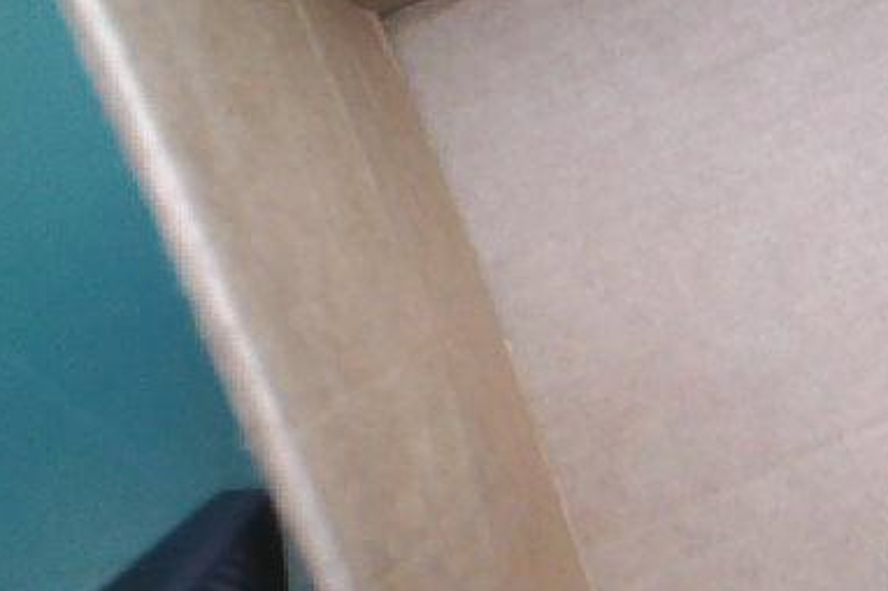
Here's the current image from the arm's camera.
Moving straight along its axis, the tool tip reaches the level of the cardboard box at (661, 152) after 97 millimetres.
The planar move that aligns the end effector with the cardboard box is 14 millimetres to the right and 17 millimetres up.
